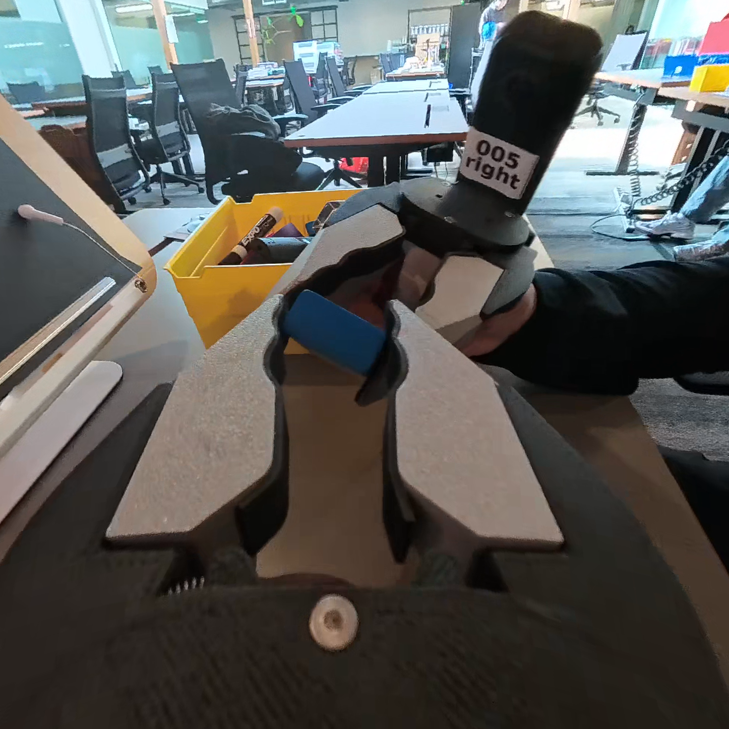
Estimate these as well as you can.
Depth to the blue block @ column 332, row 338, please. I need it in m. 0.119 meters
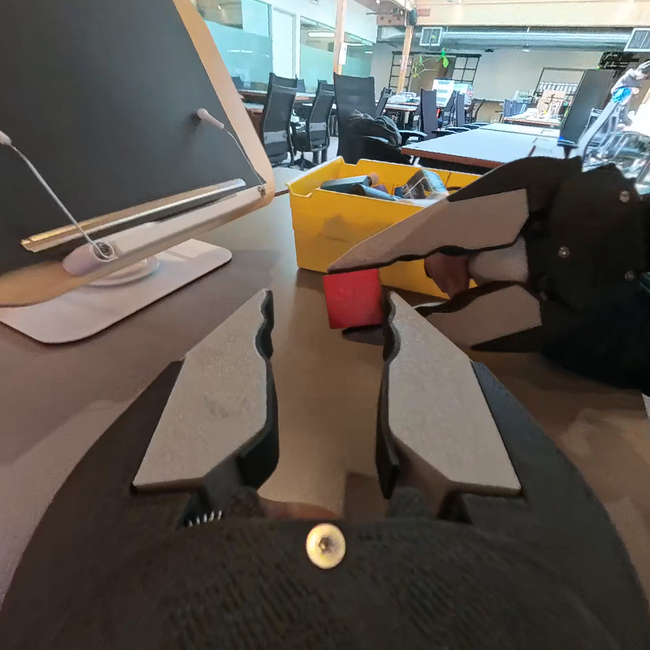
Depth to the yellow bin @ column 332, row 222, please. I need it in m. 0.351 meters
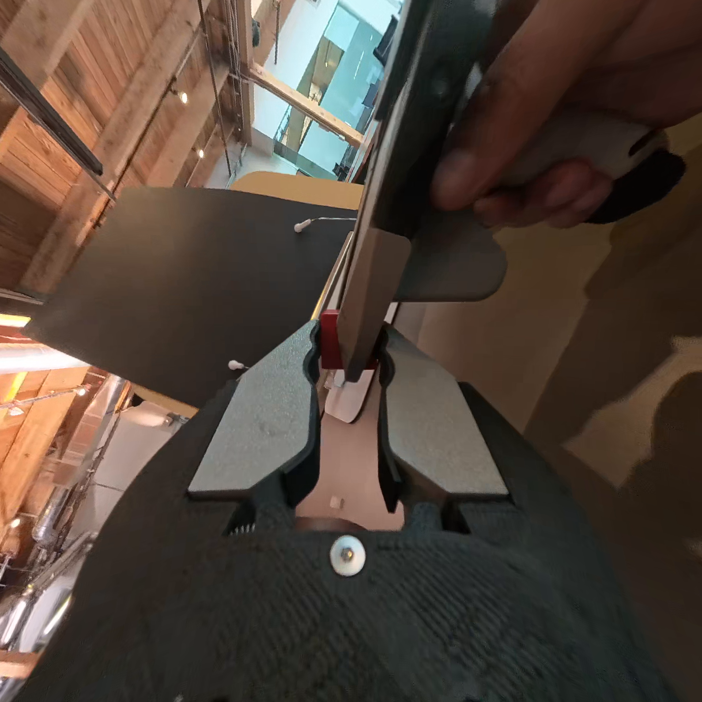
Depth to the spot at pixel column 105, row 87, please. I need it in m. 3.173 meters
